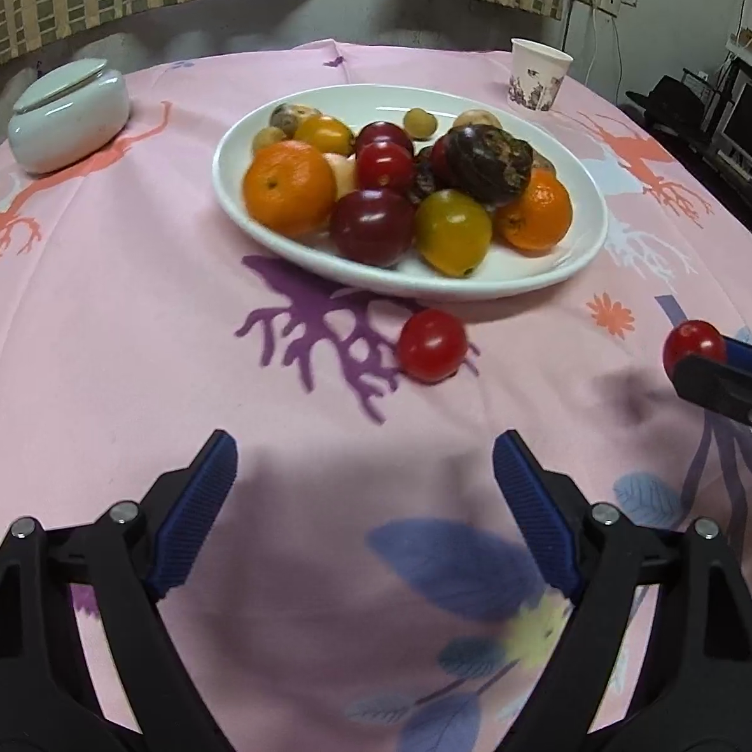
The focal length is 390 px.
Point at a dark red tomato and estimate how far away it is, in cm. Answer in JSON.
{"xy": [432, 345], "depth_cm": 15.2}
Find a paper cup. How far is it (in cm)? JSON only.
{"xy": [539, 67], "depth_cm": 31.7}
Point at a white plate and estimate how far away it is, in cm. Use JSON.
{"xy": [499, 282], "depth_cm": 15.5}
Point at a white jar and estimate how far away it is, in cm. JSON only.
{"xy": [72, 110], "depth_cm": 23.5}
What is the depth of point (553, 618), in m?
0.105
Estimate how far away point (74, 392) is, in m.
0.146
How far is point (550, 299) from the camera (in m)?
0.201
